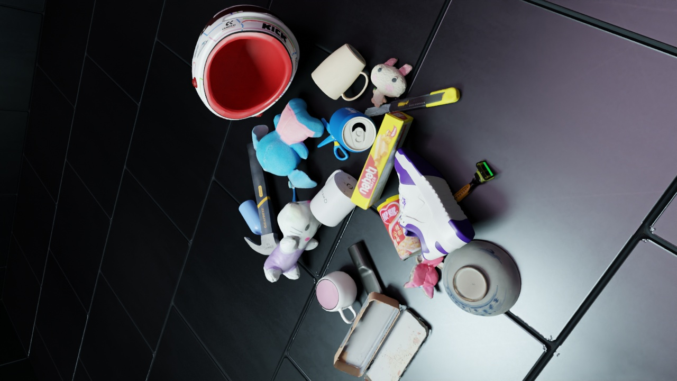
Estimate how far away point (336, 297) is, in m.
1.073
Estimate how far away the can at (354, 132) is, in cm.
102.4
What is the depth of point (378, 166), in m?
0.984
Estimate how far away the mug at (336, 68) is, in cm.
107.7
